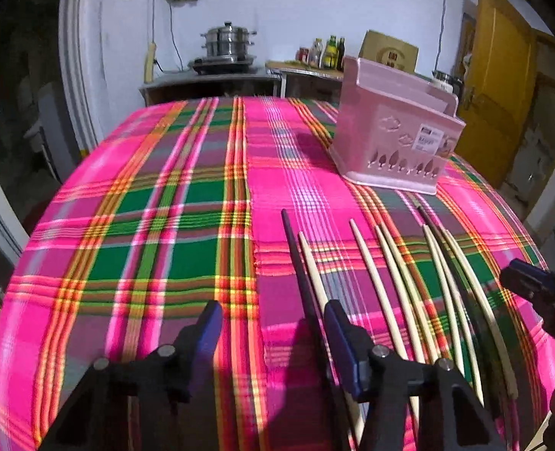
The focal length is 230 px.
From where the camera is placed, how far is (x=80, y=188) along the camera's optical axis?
217mm

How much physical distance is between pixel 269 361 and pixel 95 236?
0.184m

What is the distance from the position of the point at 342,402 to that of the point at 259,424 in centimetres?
4.7

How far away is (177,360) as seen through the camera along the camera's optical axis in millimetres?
67

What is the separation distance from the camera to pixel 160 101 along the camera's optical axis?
1089mm

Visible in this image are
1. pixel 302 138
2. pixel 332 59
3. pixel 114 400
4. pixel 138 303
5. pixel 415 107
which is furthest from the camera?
pixel 332 59

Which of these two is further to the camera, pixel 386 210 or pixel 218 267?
pixel 386 210

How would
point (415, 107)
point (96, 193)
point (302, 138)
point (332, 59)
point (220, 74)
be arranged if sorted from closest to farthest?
point (415, 107), point (96, 193), point (302, 138), point (220, 74), point (332, 59)

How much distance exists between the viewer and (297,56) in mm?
1232

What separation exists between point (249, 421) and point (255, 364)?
34mm

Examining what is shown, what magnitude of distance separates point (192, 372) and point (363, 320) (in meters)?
0.113

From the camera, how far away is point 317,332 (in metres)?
0.130

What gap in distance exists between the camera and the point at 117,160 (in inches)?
10.52

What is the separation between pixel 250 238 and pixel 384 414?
151 mm

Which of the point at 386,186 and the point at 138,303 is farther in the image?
the point at 386,186

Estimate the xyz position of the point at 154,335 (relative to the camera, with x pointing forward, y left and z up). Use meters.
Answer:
(0.116, 0.075, -0.066)

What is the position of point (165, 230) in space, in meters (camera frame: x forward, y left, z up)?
(0.179, 0.093, -0.003)

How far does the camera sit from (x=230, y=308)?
136mm

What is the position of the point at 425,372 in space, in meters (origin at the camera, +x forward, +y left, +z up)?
(0.060, -0.055, -0.052)

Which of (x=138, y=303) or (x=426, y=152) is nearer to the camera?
(x=138, y=303)

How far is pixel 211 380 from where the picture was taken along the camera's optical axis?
0.103 metres

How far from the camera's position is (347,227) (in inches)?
7.80

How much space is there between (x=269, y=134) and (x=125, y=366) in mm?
335
